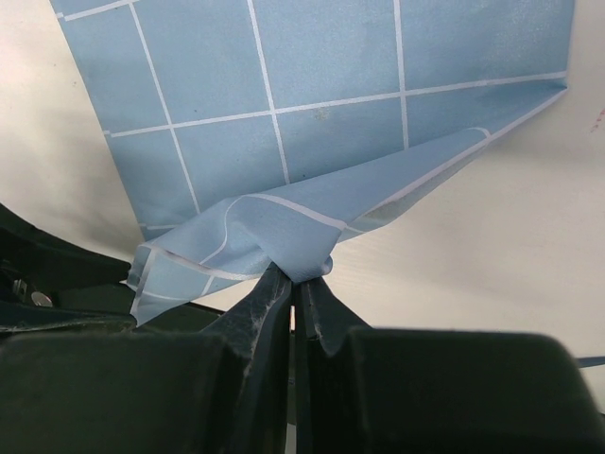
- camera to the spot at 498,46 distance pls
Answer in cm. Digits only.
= 19.3
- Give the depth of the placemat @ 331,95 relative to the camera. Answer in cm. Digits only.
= 22.6
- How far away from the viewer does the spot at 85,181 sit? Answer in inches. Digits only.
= 12.1
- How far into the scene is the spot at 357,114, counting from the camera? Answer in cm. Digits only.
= 22.8
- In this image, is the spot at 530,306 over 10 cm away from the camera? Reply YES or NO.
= YES
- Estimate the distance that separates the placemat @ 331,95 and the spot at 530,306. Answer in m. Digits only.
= 0.203
